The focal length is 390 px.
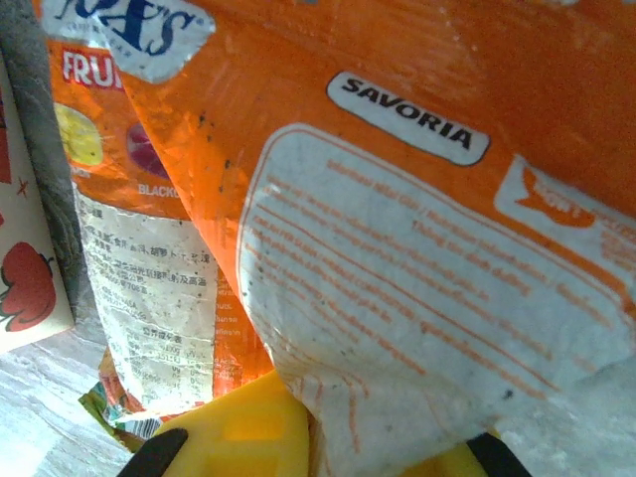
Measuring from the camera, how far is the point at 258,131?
64 mm

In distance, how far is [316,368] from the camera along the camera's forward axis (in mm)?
63

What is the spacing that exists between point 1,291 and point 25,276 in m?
0.010

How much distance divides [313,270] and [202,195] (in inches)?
0.97

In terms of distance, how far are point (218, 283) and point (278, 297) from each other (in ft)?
0.090

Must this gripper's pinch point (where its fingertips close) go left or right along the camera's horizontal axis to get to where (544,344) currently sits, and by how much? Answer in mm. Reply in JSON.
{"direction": "right", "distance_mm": 28}

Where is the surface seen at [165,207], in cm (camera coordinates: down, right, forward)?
(-0.7, -3.2, 8.0)

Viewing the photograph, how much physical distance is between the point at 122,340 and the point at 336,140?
75 mm

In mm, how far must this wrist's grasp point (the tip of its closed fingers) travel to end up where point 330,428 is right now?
34

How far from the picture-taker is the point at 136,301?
89 mm

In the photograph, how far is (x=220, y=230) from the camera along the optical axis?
0.221ft

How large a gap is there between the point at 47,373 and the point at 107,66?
0.189 meters

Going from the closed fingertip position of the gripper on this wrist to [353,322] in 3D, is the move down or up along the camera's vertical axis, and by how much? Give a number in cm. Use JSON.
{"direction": "up", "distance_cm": 2.3}

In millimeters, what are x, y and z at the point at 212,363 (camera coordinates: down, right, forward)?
(30, -26, 93)

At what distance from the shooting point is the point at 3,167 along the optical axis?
12.7cm

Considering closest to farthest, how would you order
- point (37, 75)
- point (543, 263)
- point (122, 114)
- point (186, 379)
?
point (543, 263), point (122, 114), point (186, 379), point (37, 75)

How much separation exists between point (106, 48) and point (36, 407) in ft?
0.745

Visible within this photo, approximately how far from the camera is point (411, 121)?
0.202 feet

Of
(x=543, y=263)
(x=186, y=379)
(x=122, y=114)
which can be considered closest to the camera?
(x=543, y=263)

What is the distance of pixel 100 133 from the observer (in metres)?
0.076

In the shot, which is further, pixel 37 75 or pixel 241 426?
pixel 37 75

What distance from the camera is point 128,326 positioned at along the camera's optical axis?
9.3 centimetres

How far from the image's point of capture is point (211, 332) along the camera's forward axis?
8.9cm

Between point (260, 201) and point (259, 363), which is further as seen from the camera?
point (259, 363)

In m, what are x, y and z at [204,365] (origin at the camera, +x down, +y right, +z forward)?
(0.031, -0.028, 0.093)

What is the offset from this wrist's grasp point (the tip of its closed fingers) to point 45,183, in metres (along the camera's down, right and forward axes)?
(-0.057, -0.108, 0.056)
